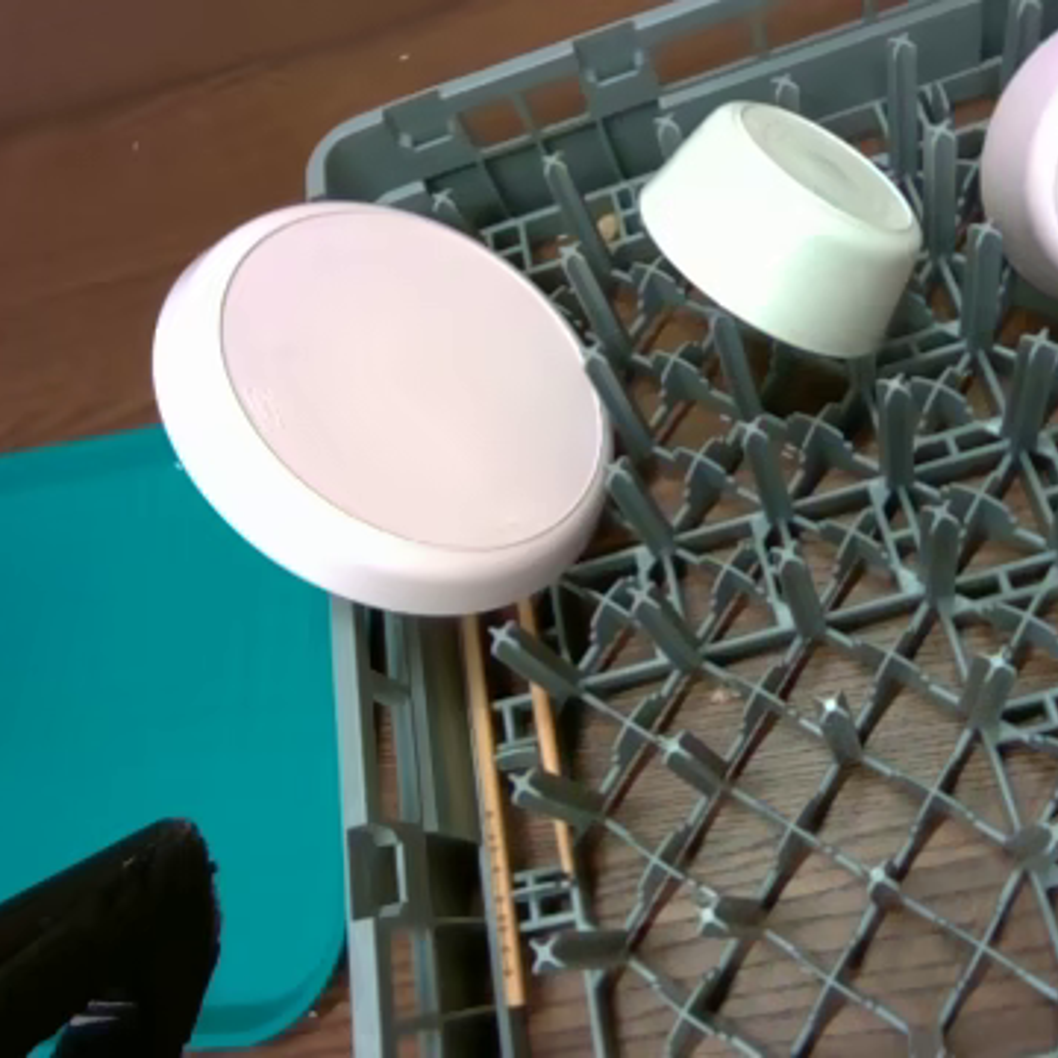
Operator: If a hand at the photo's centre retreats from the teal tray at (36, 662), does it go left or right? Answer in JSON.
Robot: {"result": "right"}
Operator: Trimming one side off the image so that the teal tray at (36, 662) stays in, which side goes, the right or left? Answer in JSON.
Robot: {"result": "right"}
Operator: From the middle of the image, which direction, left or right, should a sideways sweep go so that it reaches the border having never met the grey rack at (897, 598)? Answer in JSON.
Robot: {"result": "left"}
